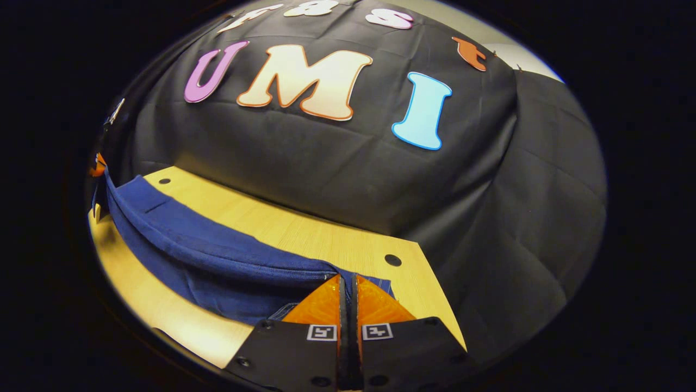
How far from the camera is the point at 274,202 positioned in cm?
50.3

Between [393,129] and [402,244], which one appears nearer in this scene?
[393,129]

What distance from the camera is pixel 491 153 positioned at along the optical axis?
411 millimetres

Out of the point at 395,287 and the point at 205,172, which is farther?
the point at 205,172

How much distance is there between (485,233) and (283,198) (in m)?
0.758

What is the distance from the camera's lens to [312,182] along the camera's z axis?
45.6 centimetres

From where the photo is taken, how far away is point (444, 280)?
65.1cm

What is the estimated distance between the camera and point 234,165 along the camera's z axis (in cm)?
45.7

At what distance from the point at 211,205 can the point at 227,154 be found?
19.8 cm

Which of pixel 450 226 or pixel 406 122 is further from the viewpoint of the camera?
pixel 450 226

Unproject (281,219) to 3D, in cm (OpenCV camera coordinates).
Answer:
(-18.4, 5.8, 44.5)

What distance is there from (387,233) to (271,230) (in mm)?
359

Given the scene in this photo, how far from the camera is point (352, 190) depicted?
459mm

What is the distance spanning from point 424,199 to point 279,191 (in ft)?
1.407

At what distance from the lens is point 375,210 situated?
0.493 meters

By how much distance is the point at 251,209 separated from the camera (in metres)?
0.430

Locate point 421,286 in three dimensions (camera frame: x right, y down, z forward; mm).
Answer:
(181, 246, 359)

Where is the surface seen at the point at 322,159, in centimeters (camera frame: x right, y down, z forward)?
(-6.6, -11.7, 42.3)

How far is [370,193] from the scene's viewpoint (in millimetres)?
462

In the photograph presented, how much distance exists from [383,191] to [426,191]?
0.426 ft

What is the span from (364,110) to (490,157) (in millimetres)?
447
